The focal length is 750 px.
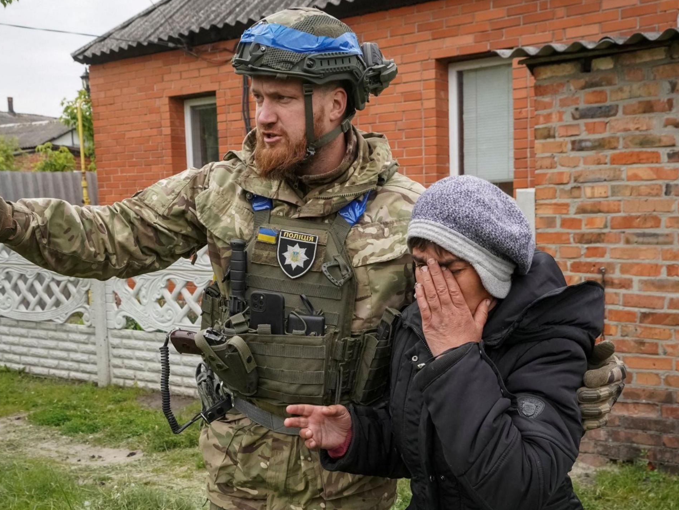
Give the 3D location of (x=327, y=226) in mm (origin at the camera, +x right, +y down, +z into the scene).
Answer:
(-36, -84, 2228)

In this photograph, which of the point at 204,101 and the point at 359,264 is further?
the point at 204,101

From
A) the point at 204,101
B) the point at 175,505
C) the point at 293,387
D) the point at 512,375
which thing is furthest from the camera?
the point at 204,101

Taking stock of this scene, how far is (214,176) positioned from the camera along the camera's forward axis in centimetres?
237

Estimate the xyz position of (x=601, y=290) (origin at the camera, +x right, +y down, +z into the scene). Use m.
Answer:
(0.62, 0.08, 1.77)

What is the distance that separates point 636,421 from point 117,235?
3.35 m

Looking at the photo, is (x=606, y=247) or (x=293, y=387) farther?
(x=606, y=247)

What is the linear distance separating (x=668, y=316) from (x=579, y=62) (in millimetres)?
1546

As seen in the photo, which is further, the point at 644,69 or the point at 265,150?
the point at 644,69

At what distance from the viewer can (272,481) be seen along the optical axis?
2248 millimetres

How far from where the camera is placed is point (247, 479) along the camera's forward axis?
7.49ft

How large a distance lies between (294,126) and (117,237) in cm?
65

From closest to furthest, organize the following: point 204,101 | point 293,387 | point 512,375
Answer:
point 512,375, point 293,387, point 204,101

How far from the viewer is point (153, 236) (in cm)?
239

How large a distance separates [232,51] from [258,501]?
6.91 meters

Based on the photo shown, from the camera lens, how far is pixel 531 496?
5.08 ft

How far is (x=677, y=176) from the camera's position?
418cm

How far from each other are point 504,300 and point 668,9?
5.07m

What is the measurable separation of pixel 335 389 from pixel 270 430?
0.27 m

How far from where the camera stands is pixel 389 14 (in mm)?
7285

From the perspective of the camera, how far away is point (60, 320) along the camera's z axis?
7.03 metres

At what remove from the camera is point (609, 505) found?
3.96 metres

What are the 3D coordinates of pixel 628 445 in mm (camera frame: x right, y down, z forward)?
(1706, 1123, 4427)
